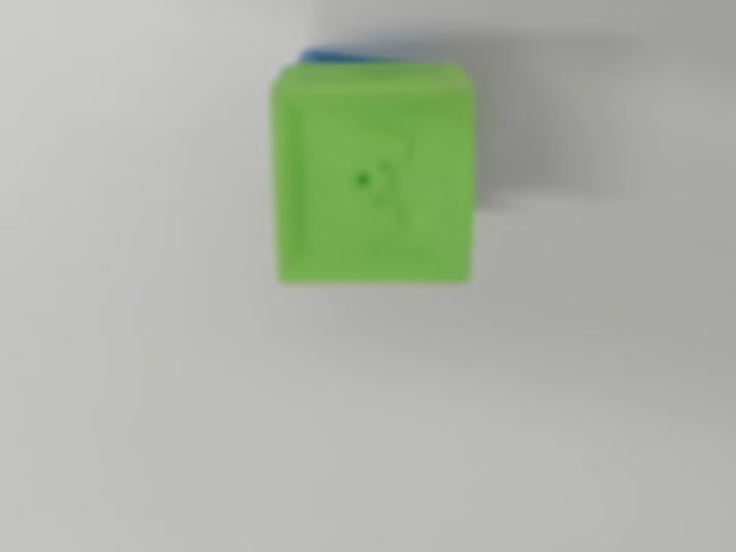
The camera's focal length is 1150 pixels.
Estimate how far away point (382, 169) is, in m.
0.31
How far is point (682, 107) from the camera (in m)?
0.41
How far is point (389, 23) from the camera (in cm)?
40.1
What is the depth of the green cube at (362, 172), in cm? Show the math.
Physical size ~ 5.4 cm
Opposite edges: (276, 172), (473, 172)
Apparent size = 473 - 276 = 197 px
Depth = focal length * physical size / apparent size = 1150 * 5.4 / 197 = 31.5 cm
